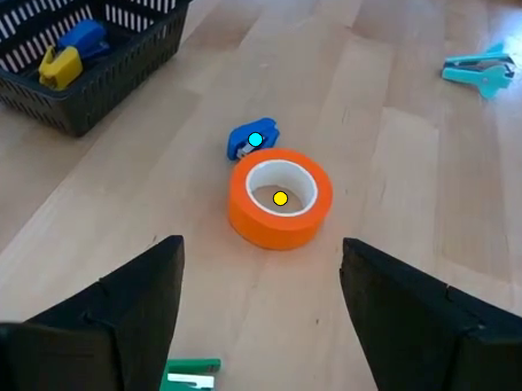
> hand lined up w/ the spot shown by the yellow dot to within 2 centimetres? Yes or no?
No.
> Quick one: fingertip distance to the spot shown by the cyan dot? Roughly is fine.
16 centimetres.
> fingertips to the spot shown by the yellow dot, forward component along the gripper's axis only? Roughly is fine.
13 centimetres.
